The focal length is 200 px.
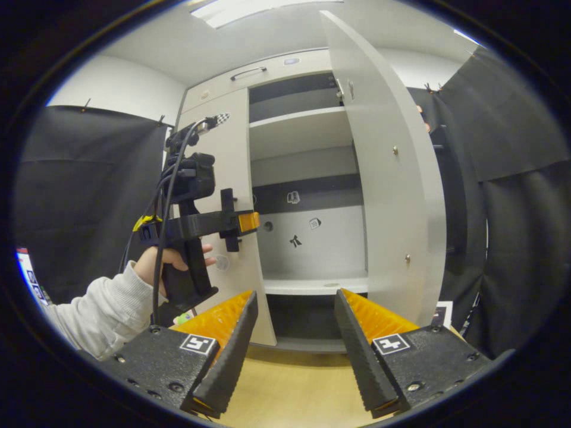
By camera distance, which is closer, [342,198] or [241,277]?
[241,277]

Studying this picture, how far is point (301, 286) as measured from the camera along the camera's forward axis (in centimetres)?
35.8

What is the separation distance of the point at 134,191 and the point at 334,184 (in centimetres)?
104.1

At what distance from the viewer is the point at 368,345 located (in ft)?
0.213

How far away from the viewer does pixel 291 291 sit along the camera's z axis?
1.115 ft

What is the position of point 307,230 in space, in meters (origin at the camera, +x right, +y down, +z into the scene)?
(0.065, 0.057, 0.562)

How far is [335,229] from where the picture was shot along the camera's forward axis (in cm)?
53.9

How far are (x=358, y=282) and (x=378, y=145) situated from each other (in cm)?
31.4

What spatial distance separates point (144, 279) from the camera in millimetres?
166

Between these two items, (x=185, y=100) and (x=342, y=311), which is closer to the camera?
(x=342, y=311)

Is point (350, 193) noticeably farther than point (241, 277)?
Yes

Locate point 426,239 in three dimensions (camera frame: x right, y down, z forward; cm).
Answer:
(7.9, 1.6, 8.4)

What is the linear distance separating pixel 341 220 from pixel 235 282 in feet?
1.138

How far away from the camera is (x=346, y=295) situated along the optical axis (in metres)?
0.135

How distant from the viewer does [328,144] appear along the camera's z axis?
19.80 inches

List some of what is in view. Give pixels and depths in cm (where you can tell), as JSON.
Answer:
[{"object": "back panel", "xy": [316, 238], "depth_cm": 55.4}, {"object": "pale sleeve", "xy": [102, 312]}, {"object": "light wooden floor", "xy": [298, 386]}]

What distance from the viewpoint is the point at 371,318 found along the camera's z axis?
0.307 feet

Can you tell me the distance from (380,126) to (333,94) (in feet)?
1.325
